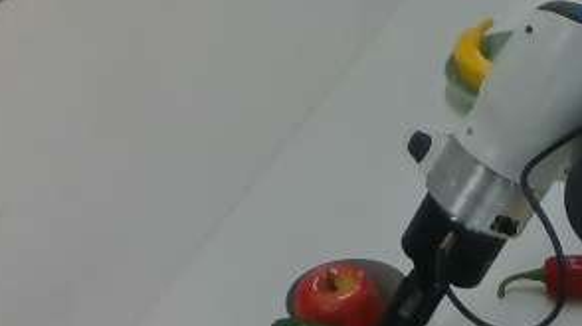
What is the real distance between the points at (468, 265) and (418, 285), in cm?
4.2
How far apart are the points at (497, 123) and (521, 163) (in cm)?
3.4
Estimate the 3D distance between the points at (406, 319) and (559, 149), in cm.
17.2
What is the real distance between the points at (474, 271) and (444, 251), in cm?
3.1
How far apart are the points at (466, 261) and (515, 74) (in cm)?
15.1
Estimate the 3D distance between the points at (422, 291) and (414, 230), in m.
0.05
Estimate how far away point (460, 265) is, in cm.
93.1
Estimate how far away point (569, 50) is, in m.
0.86
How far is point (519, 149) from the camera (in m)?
0.89
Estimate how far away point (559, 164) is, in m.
0.91
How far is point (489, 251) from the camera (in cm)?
93.5
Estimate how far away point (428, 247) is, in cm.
93.1
